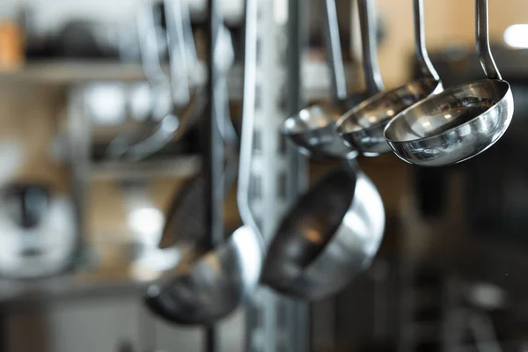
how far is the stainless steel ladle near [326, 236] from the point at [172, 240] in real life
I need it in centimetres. 17.6 centimeters
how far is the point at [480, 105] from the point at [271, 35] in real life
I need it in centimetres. 41.4 centimeters
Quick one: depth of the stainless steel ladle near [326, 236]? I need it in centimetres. 77.9 centimeters
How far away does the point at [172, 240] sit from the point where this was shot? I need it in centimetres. 90.0 centimeters
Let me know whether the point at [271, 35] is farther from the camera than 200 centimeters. no
